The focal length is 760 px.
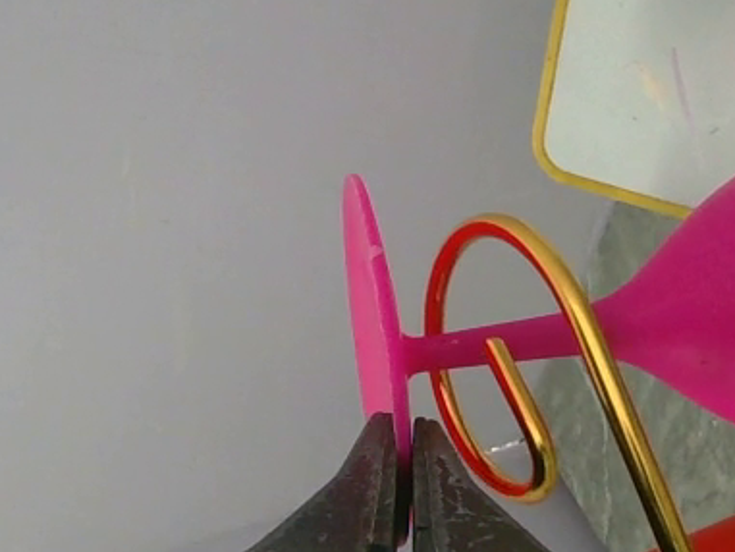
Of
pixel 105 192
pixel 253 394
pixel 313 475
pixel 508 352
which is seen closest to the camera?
pixel 508 352

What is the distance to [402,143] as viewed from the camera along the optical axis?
438mm

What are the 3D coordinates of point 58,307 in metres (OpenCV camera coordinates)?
(-0.168, 0.018, 0.423)

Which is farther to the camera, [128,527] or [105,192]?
[128,527]

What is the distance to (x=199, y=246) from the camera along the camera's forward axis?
43.2 centimetres

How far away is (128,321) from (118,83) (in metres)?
0.147

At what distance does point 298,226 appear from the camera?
1.475 feet

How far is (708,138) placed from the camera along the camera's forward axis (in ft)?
1.036

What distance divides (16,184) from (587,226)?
1.208 feet

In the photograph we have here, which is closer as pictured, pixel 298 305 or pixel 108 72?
pixel 108 72

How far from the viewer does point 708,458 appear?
18.57 inches

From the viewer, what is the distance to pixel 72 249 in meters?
0.403

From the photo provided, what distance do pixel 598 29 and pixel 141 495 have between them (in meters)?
0.433

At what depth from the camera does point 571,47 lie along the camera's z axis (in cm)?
33.7

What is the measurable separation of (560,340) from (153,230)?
313 millimetres

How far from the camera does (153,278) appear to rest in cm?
43.4

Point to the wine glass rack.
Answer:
(562, 300)

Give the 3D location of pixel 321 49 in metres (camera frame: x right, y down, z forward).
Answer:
(-0.022, -0.111, 0.382)
